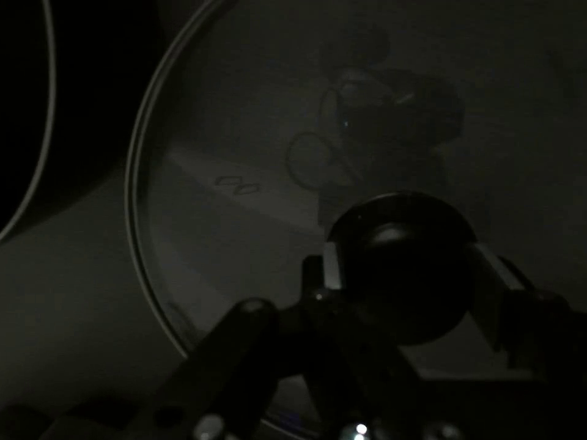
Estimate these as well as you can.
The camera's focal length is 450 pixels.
Is there a dark knob in view?
Yep
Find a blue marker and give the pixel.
There isn't a blue marker in this view.
I'd like the distance from the camera to the point at column 1, row 351. Use cm. Answer in a sentence.
The point at column 1, row 351 sits about 39.6 centimeters away.
Estimate depth: the point at column 392, row 42. Use cm. Tell me briefly.
Somewhere near 22.7 centimeters.
